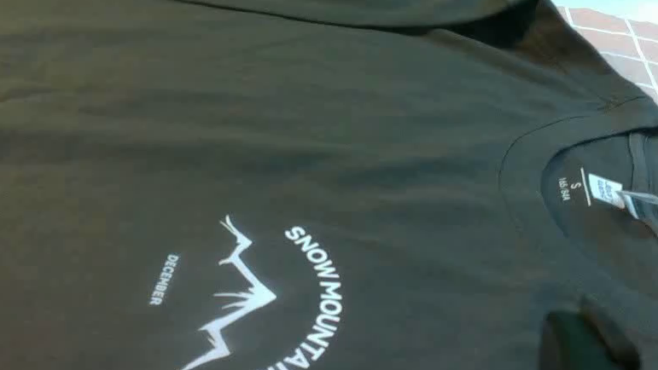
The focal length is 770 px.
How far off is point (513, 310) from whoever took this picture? 33.8 cm.
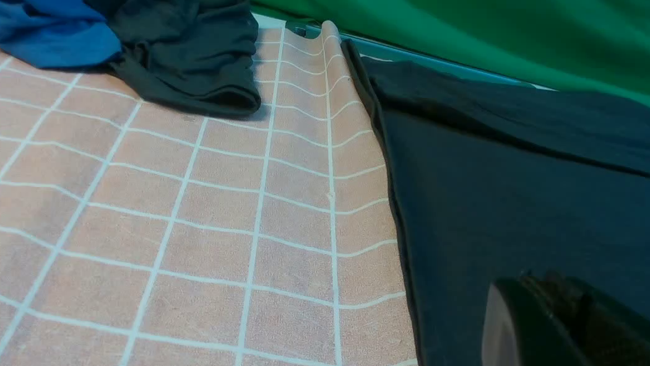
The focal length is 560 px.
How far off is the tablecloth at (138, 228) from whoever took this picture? 31.1 cm.
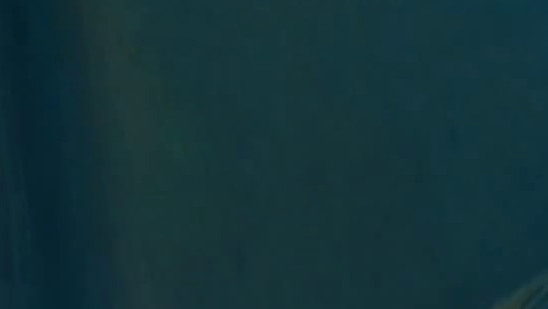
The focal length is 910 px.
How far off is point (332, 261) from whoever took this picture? 26.1 cm.
